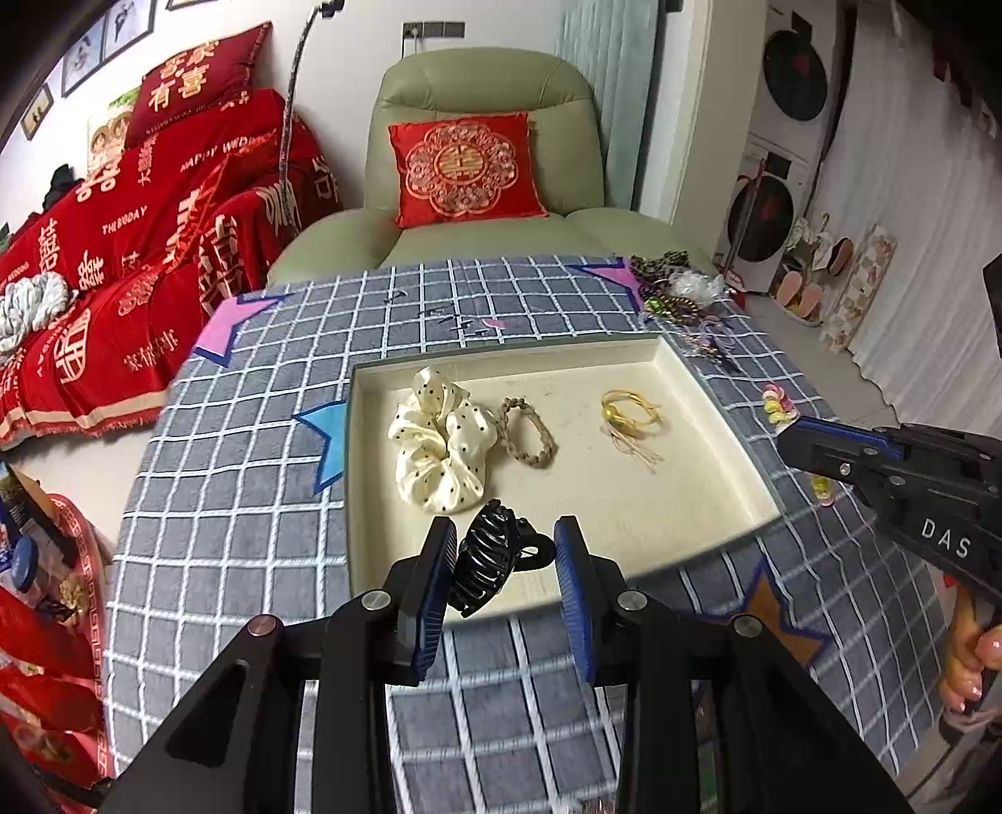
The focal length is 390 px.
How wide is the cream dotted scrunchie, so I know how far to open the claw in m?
0.072 m
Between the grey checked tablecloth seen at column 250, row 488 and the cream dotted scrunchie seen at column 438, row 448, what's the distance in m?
0.157 m
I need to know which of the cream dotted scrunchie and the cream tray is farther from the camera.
the cream tray
